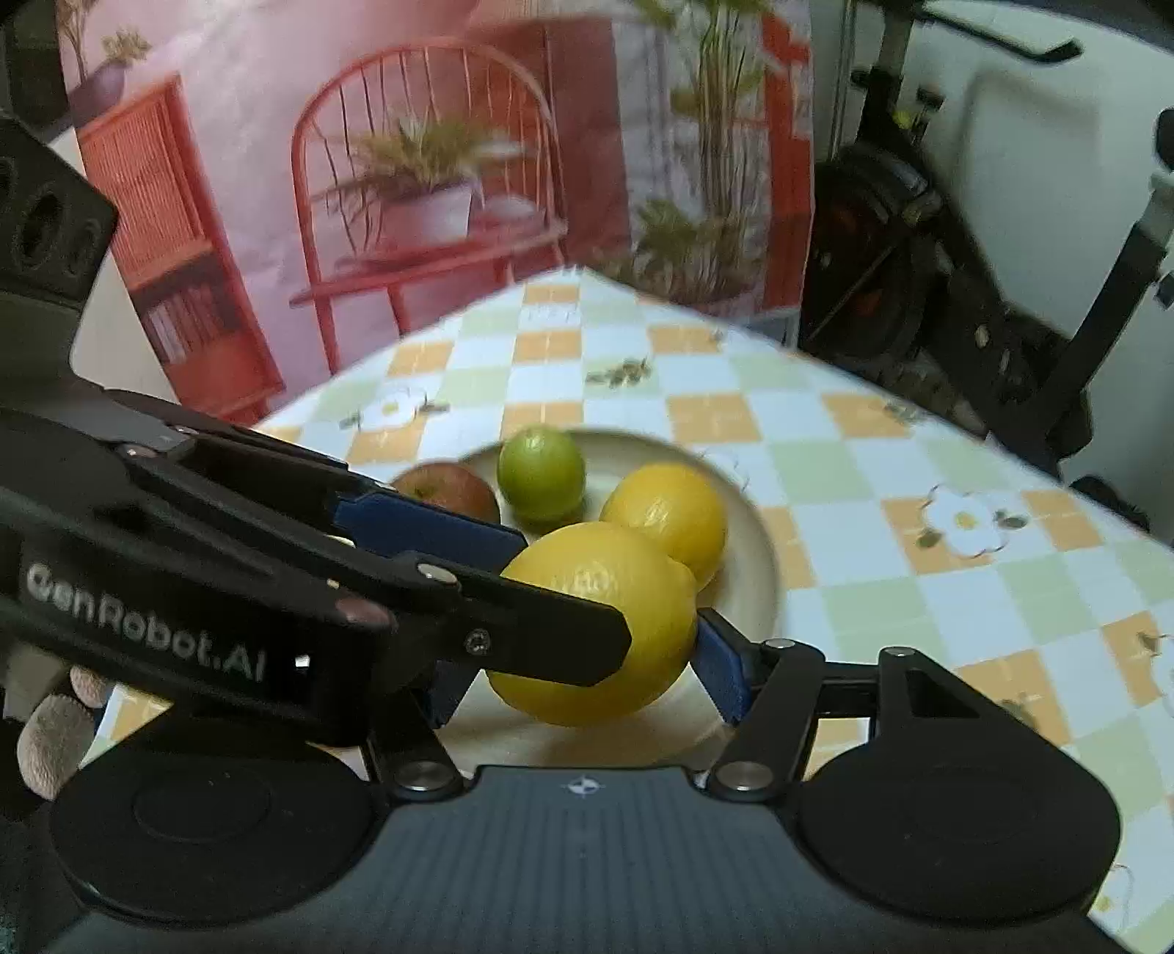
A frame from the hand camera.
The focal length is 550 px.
I'd like to know the width of the green round fruit at [540, 461]. Reply in plain English. Answer: The green round fruit at [540, 461]: about 4.2 cm.
Depth reading at the green round fruit at [540, 461]? Reply in plain English. Answer: Maybe 25.6 cm.
Distance between the yellow-green fruit at [674, 505] and the red apple at [446, 485] please
Reply in plain English. Answer: I'd say 9.6 cm.
Quick one: depth of the beige plate? Reply in plain English. Answer: The beige plate sits about 17.8 cm away.
